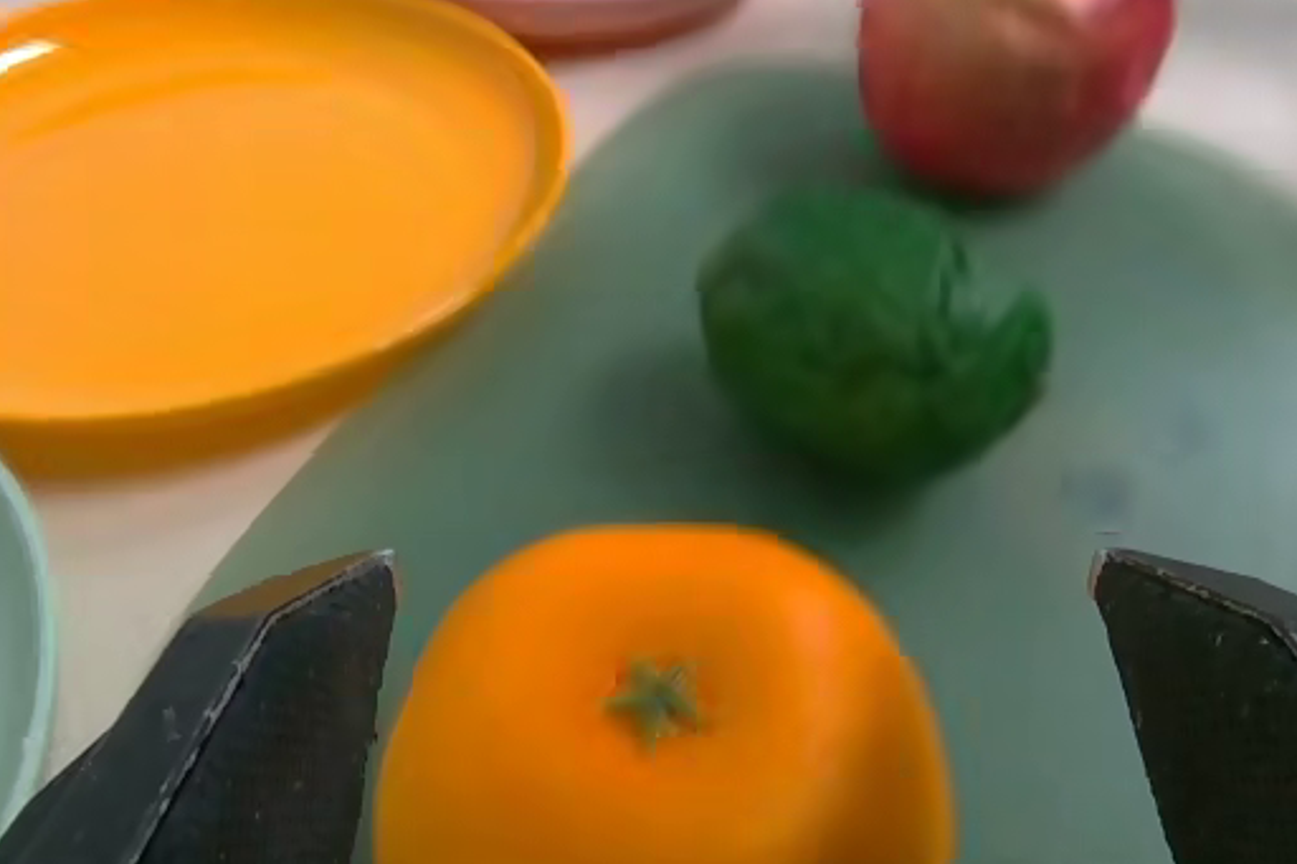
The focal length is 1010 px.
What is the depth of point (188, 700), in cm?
6.6
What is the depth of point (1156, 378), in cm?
23.5
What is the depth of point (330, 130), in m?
0.30
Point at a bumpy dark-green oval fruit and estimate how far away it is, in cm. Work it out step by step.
Location: (867, 340)
Edges: (744, 225), (989, 441)
Size in pixels = sqrt((989 - 744)^2 + (441 - 225)^2) = 327 px
Physical size: about 6.1 cm
Depth = focal length * physical size / size in pixels = 1010 * 6.1 / 327 = 18.8 cm
